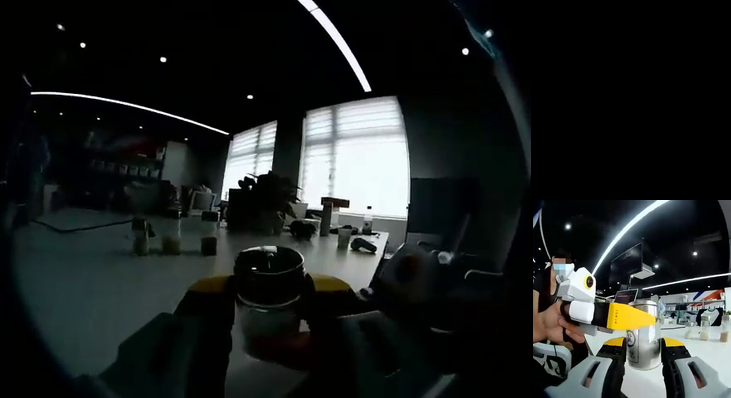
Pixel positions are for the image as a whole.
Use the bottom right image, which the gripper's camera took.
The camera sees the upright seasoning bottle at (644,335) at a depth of 4 in.
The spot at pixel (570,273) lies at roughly 5 in from the camera.
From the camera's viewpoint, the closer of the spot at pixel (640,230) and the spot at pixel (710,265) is the spot at pixel (640,230).
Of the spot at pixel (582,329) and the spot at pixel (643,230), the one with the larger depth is the spot at pixel (643,230).
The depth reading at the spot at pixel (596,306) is 4 in.
